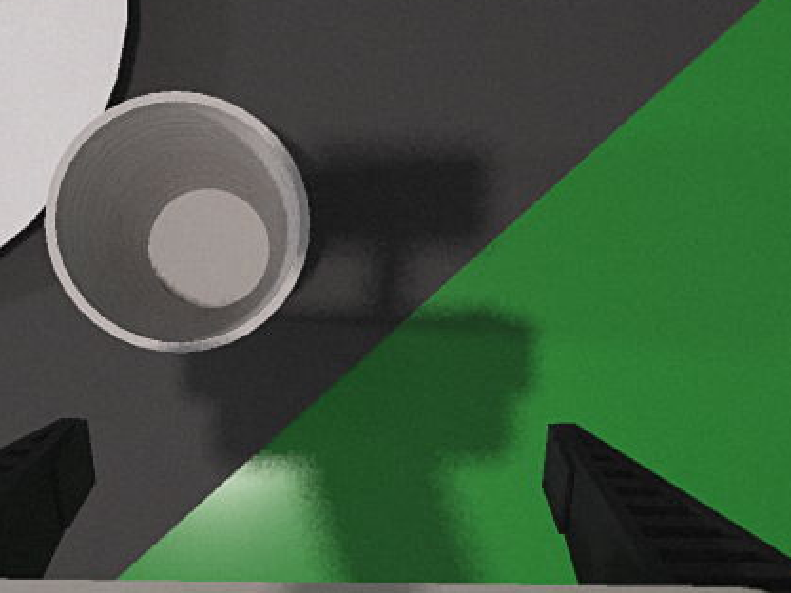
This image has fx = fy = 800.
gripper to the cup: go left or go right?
left
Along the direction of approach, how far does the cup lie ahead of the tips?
20 cm
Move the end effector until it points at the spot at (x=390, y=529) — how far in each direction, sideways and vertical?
right 2 cm and down 13 cm
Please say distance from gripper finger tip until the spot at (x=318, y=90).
23 cm
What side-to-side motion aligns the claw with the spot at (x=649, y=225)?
right 13 cm
